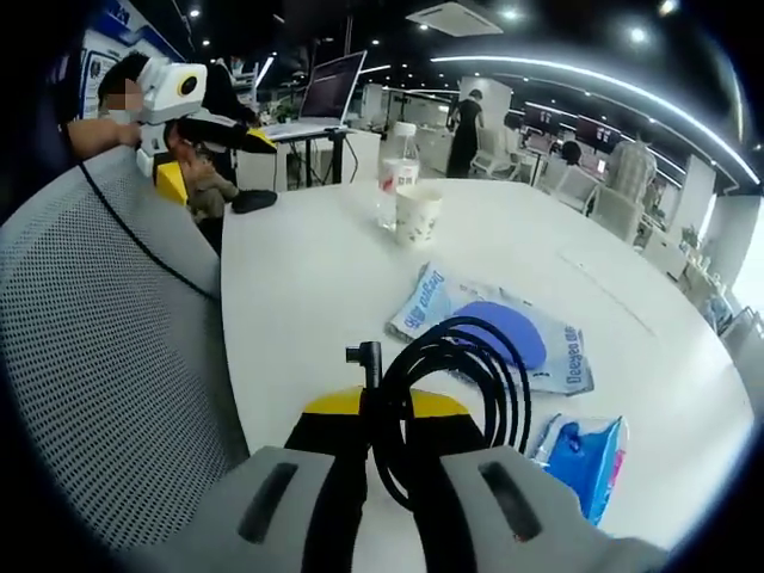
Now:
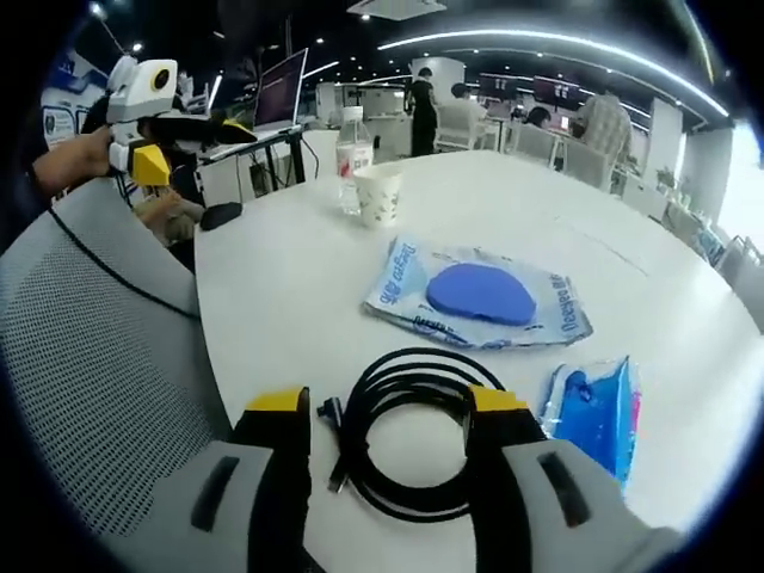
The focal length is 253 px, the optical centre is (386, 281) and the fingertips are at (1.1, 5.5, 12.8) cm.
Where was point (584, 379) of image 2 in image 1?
[577, 430]
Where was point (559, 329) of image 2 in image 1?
[563, 380]
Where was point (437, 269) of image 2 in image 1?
[462, 302]
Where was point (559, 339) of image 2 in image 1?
[562, 390]
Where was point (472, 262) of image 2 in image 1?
[495, 300]
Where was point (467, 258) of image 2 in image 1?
[491, 296]
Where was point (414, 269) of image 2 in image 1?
[441, 298]
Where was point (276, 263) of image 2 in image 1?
[305, 263]
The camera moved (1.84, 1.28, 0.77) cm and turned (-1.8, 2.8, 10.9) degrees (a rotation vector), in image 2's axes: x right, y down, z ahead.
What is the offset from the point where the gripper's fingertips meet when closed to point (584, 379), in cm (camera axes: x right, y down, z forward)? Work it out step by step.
Same point in image 1: (577, 430)
Lens distortion: too large to triangulate
Depth by eye ≈ 15.0 cm
Right of the camera ≈ 16.5 cm
Down from the camera ≈ 8.1 cm
From the fingertips = (right, down, depth) − fingertips = (16.5, 8.1, 15.0) − (1.1, 5.5, 12.8) = (15.4, 2.6, 2.2) cm
Is that point where the fingertips would close? no
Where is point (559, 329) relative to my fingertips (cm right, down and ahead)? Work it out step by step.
Same point in image 1: (563, 380)
Lens distortion: too large to triangulate
Depth by eye ≈ 19.3 cm
Right of the camera ≈ 16.2 cm
Down from the camera ≈ 4.5 cm
From the fingertips = (right, down, depth) − fingertips = (16.2, 4.5, 19.3) − (1.1, 5.5, 12.8) = (15.1, -1.0, 6.5) cm
Is that point where the fingertips would close? no
